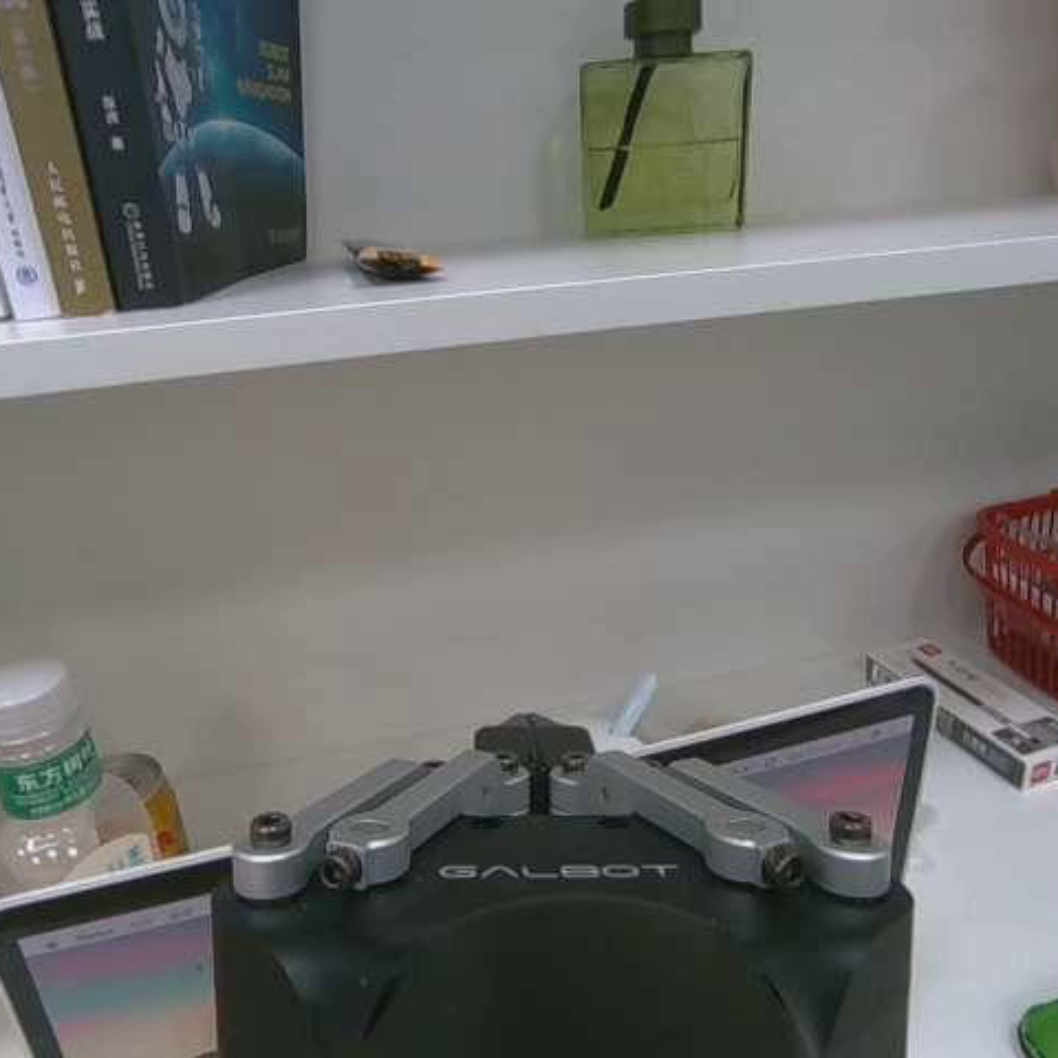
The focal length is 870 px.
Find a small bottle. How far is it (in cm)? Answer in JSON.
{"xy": [666, 109], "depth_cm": 46.8}
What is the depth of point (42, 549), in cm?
53.8
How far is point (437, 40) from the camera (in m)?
0.483
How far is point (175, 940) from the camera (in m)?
0.249
